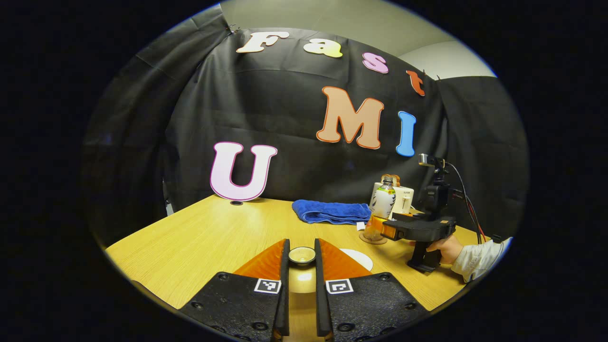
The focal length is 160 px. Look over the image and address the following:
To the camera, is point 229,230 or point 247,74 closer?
point 229,230

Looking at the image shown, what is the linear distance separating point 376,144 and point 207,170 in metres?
0.774

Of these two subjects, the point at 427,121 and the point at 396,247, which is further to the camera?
the point at 427,121

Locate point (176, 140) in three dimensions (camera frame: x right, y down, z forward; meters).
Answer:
(-0.516, -0.153, 0.446)

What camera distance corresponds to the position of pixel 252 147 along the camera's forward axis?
60.8 centimetres

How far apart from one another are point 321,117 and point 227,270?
2.190 ft

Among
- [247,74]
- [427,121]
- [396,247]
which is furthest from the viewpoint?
[427,121]

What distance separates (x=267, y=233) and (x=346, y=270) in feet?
0.921

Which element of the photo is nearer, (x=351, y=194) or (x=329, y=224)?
(x=329, y=224)

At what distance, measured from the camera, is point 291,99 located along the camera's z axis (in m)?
0.600

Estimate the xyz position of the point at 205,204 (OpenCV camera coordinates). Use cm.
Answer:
(-32.9, 12.1, 42.9)

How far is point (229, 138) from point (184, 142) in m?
0.204

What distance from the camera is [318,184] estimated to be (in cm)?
66.7

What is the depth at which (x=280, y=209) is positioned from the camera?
54.1 centimetres

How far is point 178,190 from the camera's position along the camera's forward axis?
0.499 meters

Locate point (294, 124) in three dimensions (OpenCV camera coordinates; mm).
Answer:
(-38, -237, 619)

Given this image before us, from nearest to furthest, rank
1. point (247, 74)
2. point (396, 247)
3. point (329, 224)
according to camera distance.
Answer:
point (396, 247)
point (329, 224)
point (247, 74)

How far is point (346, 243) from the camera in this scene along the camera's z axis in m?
0.319

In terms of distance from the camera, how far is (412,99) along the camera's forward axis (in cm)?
60.5

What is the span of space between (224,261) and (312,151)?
0.556 metres

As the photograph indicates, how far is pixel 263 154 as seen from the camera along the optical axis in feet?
2.026

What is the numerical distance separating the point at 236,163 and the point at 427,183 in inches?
39.46

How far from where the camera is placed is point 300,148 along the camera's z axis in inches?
25.01
